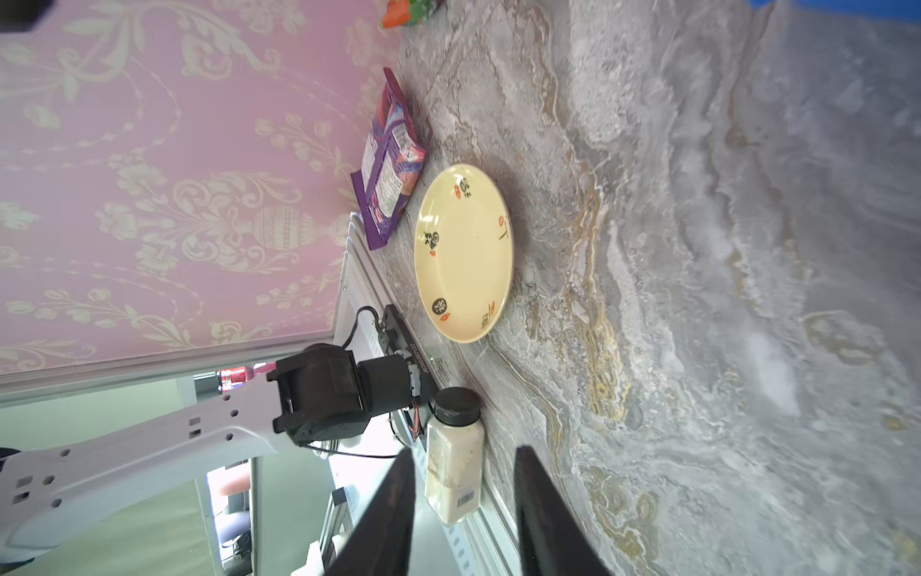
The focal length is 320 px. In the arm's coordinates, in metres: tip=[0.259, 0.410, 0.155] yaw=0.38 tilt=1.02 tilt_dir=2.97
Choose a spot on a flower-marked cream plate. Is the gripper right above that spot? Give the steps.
Flower-marked cream plate: at (462, 224)
Spot straight below the gripper: (664, 377)
Gap right in the picture ≈ -0.174 m
Gap up in the picture ≈ 0.100 m
Picture right, in the arm's axes = (cos(yaw), sin(yaw)) = (cos(0.38), sin(0.38)) = (0.929, 0.371)
Picture up, in the arm's axes = (-sin(yaw), cos(yaw)) = (-0.371, 0.929)
Move = gap right × picture right + gap up × picture up = -0.174 × (0.929, 0.371) + 0.100 × (-0.371, 0.929) = (-0.199, 0.028) m
New position = tip + move = (0.259, 0.410) + (-0.199, 0.028) = (0.060, 0.438) m
Distance to move = √((-0.199)² + 0.028²) = 0.201 m
Lined up (within 0.02 m)? 0.201 ≥ 0.02, so no
